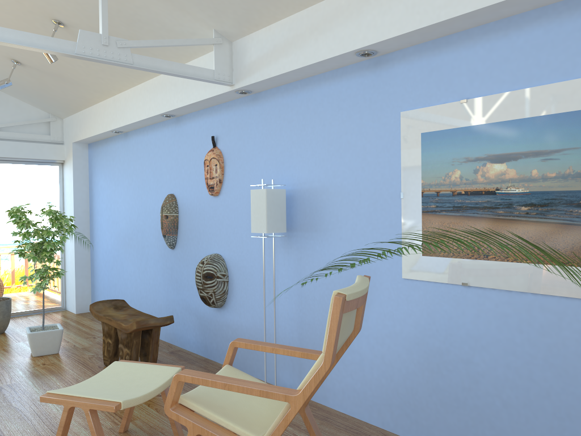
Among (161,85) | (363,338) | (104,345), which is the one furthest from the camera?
(161,85)

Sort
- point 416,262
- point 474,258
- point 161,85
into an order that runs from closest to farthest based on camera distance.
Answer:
point 474,258
point 416,262
point 161,85

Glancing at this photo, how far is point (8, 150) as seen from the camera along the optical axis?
6.23 metres

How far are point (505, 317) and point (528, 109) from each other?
3.21ft

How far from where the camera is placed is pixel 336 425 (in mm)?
3043

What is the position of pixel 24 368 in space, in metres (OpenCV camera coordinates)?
(-2.24, 1.27, 4.25)

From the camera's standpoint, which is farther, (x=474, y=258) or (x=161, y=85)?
(x=161, y=85)

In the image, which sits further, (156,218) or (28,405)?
(156,218)

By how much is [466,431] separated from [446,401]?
16 cm

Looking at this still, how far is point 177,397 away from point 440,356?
54.2 inches

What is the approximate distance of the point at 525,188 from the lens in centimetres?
232

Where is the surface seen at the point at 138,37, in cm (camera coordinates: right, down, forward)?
(-122, -144, 403)

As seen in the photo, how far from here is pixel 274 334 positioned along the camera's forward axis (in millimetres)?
3542

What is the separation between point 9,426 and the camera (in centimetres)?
310

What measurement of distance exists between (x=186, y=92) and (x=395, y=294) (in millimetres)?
2501

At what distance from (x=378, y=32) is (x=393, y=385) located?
1983 millimetres

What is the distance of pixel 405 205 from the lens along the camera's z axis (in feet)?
9.26

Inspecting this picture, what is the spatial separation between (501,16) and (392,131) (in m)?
0.80

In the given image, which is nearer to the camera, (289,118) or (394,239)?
(394,239)

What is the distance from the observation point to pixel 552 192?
223cm

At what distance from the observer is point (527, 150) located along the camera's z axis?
2307 mm

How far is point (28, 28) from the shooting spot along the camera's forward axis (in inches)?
173

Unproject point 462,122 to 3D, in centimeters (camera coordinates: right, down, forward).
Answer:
(87, -48, 255)
